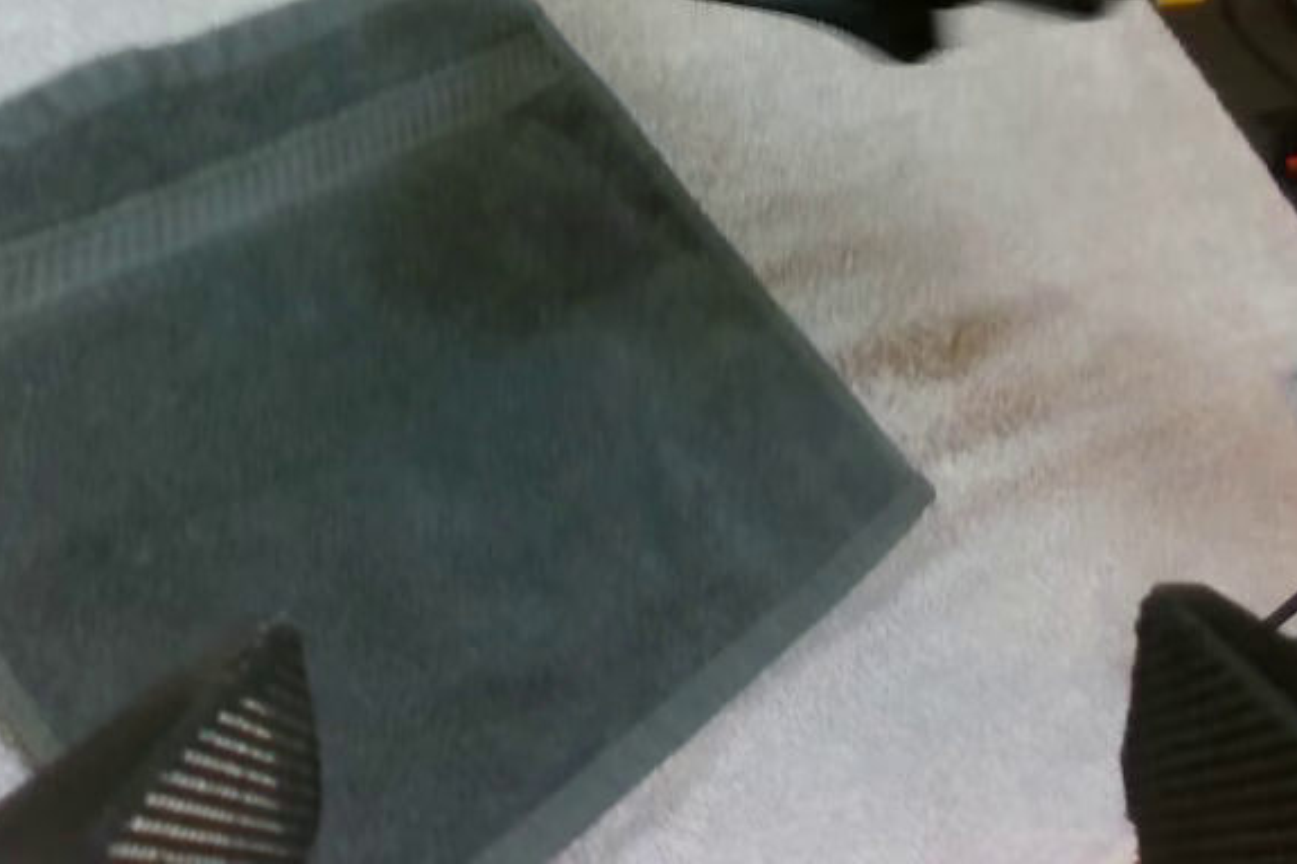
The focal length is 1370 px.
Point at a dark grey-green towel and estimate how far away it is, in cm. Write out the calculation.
Pixel: (328, 316)
Edges: (45, 87), (620, 794)
Size in the image = √((620 - 45)² + (794 - 87)²) = 911 px
Physical size ≈ 29.1 cm
Distance from the camera = focal length × physical size / size in the image = 1370 × 29.1 / 911 = 43.8 cm
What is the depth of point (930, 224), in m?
0.592
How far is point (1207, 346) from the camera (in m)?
0.629
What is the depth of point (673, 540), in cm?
46.5
